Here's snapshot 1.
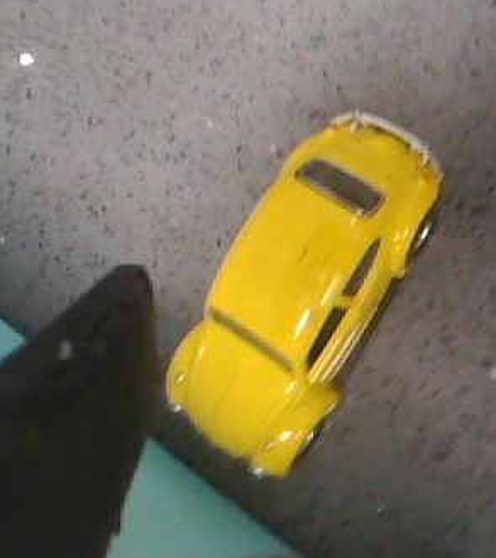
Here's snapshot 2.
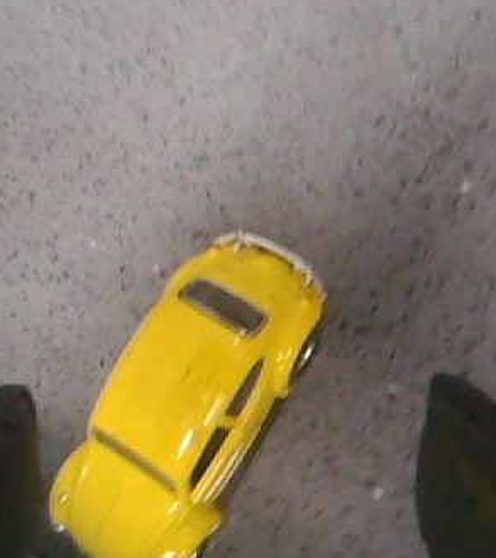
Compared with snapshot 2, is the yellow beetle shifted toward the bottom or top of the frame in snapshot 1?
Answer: top
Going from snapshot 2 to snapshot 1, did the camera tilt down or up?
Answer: down
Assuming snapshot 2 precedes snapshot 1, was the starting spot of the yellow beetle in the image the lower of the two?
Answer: yes
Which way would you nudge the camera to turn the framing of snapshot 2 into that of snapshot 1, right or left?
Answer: left
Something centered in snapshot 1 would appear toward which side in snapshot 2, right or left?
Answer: left
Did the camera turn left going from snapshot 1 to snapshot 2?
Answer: no
